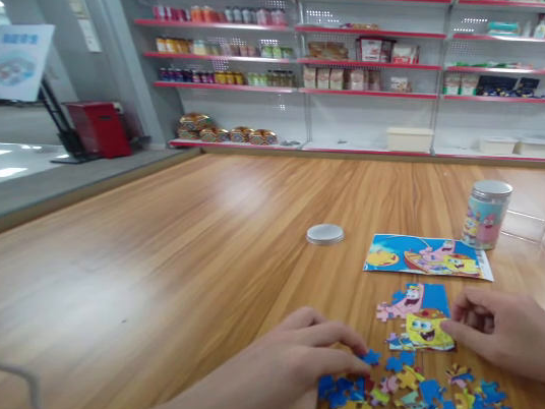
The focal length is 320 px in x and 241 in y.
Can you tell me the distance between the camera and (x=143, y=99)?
325.7 centimetres

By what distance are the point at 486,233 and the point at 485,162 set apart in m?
0.502

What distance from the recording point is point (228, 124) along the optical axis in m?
3.323

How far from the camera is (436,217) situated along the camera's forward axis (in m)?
0.499

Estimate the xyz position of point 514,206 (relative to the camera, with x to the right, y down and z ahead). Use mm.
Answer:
(456, 13, 508)

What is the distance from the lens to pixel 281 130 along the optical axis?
125.20 inches

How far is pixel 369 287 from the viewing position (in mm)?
372

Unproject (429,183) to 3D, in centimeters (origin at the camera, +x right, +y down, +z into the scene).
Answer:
(33.8, -5.7, 64.6)

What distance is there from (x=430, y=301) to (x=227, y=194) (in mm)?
475

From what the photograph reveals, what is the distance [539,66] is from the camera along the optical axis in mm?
1839

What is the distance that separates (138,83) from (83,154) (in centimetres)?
95.6

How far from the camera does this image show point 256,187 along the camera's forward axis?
718 mm

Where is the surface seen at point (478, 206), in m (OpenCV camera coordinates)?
(0.263, 0.008, 0.363)

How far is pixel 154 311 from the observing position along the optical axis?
0.409 m

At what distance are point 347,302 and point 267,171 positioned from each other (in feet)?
1.710

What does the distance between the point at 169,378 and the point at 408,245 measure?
0.985ft

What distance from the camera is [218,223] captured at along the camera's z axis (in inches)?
22.86
